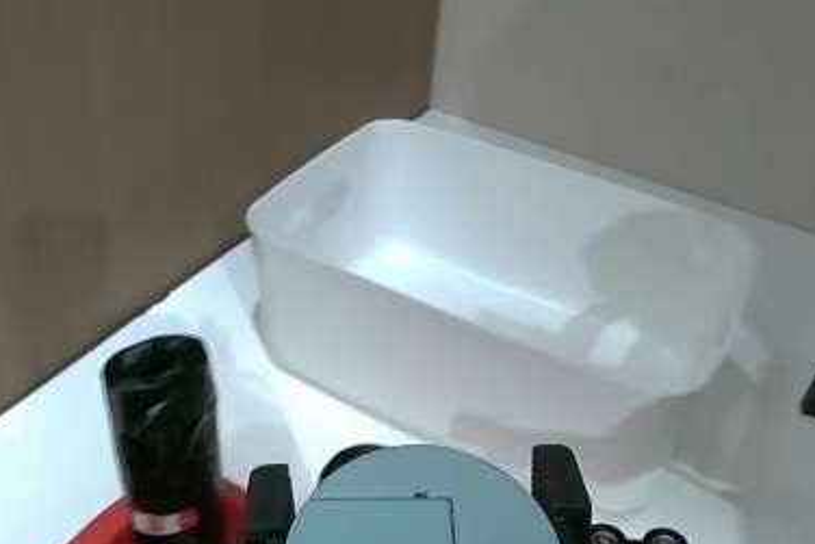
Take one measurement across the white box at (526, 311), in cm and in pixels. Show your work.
Real size ≈ 33.9 cm
Endpoints: (248, 213), (710, 376)
Size in pixels = √((710 − 248)² + (376 − 213)²) = 490 px
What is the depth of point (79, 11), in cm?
50.0
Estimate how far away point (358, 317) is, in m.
0.524
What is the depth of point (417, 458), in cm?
17.1
